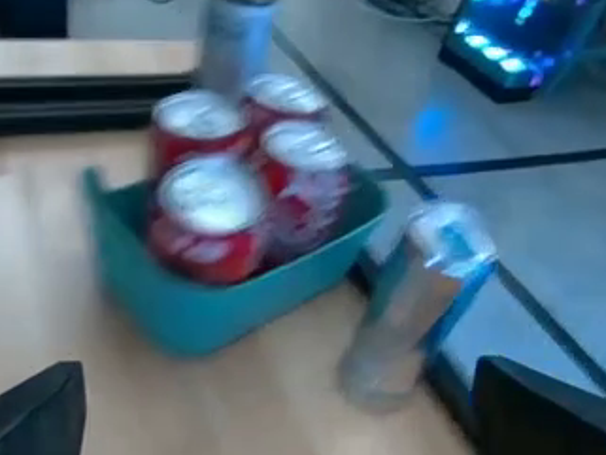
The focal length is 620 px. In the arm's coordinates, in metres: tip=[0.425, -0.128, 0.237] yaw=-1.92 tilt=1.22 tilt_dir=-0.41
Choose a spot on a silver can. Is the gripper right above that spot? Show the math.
Silver can: pixel (416, 308)
Where the gripper would land: below the picture
Error right in the picture ~ 0.120 m
Error up in the picture ~ 0.185 m
Picture right, in the arm's axes = (cos(yaw), sin(yaw)) = (cos(-1.92), sin(-1.92)) = (-0.342, -0.940)
Picture up, in the arm's axes = (-sin(yaw), cos(yaw)) = (0.940, -0.342)
Move = error right * picture right + error up * picture up = 0.120 * (-0.342, -0.940) + 0.185 * (0.940, -0.342) = (0.133, -0.176) m
Goal = tip + move = (0.425, -0.128) + (0.133, -0.176) = (0.558, -0.304) m
Distance to move = sqrt(0.133**2 + (-0.176)**2) = 0.221 m
Lined up (within 0.02 m)? 0.221 >= 0.02, so no
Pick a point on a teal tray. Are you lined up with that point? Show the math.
Teal tray: pixel (210, 303)
Where the gripper would land: below the picture
Error right in the picture ~ 0.005 m
Error up in the picture ~ 0.193 m
Picture right, in the arm's axes = (cos(yaw), sin(yaw)) = (cos(-1.92), sin(-1.92)) = (-0.342, -0.940)
Picture up, in the arm's axes = (-sin(yaw), cos(yaw)) = (0.940, -0.342)
Move = error right * picture right + error up * picture up = 0.005 * (-0.342, -0.940) + 0.193 * (0.940, -0.342) = (0.180, -0.071) m
Goal = tip + move = (0.425, -0.128) + (0.180, -0.071) = (0.605, -0.199) m
Distance to move = sqrt(0.180**2 + (-0.071)**2) = 0.193 m
Lined up (within 0.02 m)? 0.193 >= 0.02, so no
